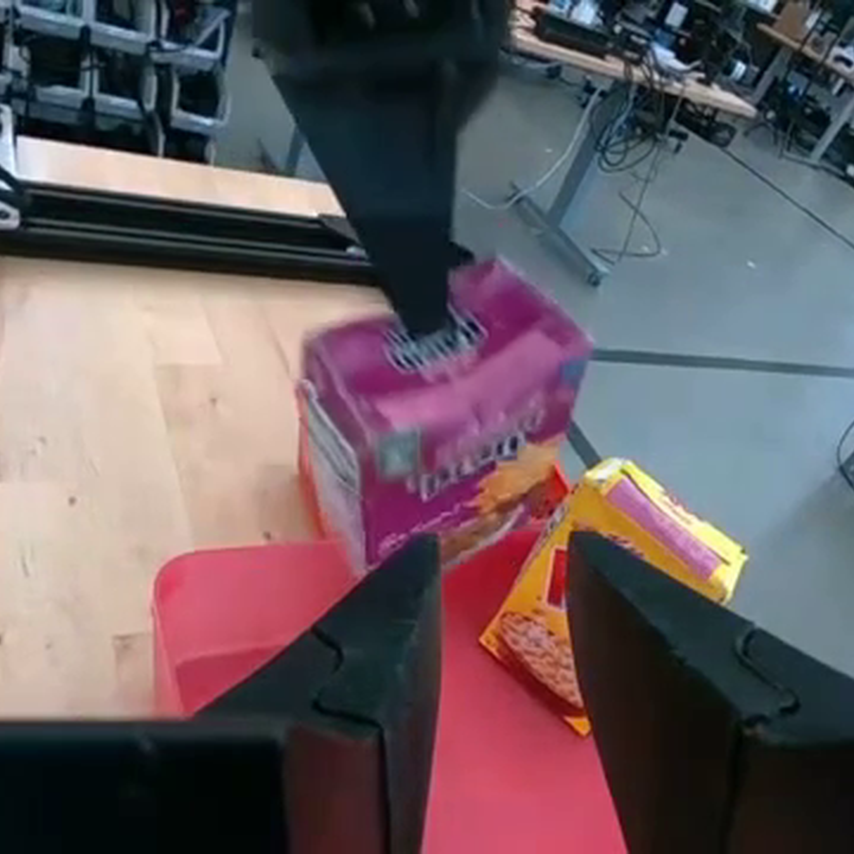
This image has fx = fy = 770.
Question: From the tips of the fingers, how far forward along the approach axis is the red basket at <240, 596>?
Answer: 19.6 centimeters.

Question: How far should the hand move laterally to line up with the red basket at <240, 596>?
Answer: 9.2 centimeters left.

Question: What's the left-right separation from the fingertips to the purple box at <435, 416>?
Answer: 0.8 centimeters left.

Question: Am I supposed to move up or down in my camera frame to point at the red basket at <240, 596>?
Answer: Down.

Question: Advance the TCP 6 centimeters along its approach direction: would it remain short of the purple box at <435, 416>? Write 1 for yes and 0 for no.
Answer: 1

